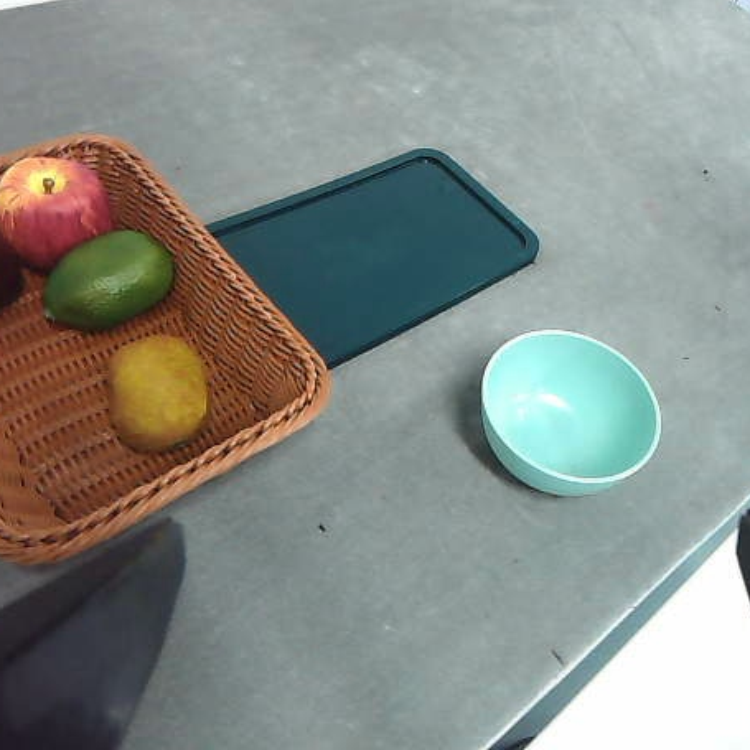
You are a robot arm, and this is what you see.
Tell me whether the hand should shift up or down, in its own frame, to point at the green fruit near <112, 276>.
In the gripper's frame, the vertical direction toward the green fruit near <112, 276> is down.
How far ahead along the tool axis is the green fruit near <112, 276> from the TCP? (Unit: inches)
About 14 inches along the axis.
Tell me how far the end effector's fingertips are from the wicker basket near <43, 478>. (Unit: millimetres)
That's about 396 millimetres.
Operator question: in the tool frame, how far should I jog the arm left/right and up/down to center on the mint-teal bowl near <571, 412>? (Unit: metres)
In the end effector's frame, pointing the fingers straight at the mint-teal bowl near <571, 412> calls for a shift of 0.07 metres to the right and 0.15 metres down.
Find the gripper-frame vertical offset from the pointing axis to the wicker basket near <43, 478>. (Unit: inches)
The up/down offset of the wicker basket near <43, 478> from the tool axis, in the gripper's frame, is 6 inches down.
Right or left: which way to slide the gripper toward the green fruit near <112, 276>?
Left.
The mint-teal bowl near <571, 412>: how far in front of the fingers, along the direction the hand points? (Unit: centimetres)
Around 38 centimetres forward.
